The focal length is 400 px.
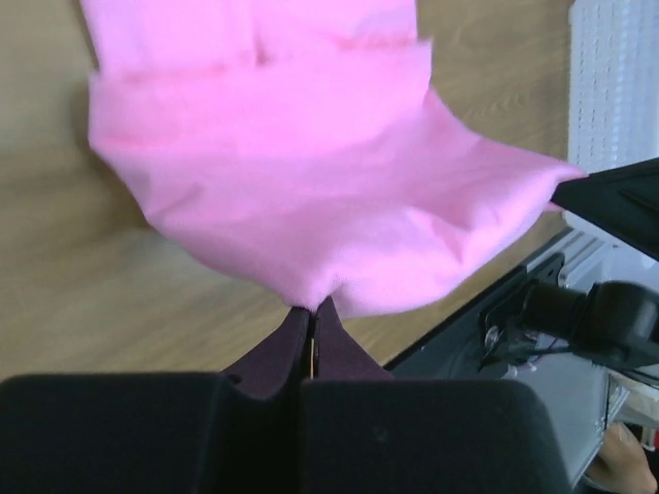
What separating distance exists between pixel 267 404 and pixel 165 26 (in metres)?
0.21

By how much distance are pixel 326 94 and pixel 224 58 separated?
68mm

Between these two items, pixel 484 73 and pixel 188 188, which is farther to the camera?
pixel 484 73

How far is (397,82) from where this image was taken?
29.5cm

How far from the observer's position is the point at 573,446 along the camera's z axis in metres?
0.78

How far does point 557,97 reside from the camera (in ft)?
1.57

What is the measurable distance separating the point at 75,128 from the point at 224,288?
0.382 feet

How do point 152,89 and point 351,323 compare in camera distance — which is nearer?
point 152,89

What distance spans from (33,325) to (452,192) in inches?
8.69

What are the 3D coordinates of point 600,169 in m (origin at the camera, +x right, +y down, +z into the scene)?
(0.380, -0.117, 0.563)

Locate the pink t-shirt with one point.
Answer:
(309, 175)

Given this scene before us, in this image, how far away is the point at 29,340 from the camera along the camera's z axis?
19.2cm

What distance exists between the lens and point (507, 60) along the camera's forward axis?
39.8 cm

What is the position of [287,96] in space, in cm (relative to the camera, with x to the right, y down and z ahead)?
(-2.7, -9.4, 24.2)

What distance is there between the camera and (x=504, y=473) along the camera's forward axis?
29 mm

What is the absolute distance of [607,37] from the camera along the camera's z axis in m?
0.49

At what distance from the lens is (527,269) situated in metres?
0.51

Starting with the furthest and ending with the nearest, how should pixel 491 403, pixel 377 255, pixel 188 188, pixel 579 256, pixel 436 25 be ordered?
pixel 579 256 → pixel 436 25 → pixel 188 188 → pixel 377 255 → pixel 491 403
